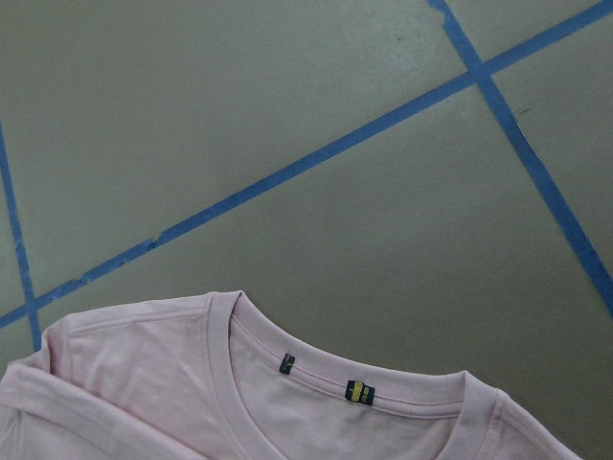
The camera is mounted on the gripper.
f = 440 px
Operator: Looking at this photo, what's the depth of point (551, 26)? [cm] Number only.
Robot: 28.2
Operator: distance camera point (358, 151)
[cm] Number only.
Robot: 30.6
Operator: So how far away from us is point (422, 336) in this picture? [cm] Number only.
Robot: 26.9
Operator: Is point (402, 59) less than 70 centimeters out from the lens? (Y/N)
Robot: Y
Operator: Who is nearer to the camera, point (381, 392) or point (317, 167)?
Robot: point (381, 392)
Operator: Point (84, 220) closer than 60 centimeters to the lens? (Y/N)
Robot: Y
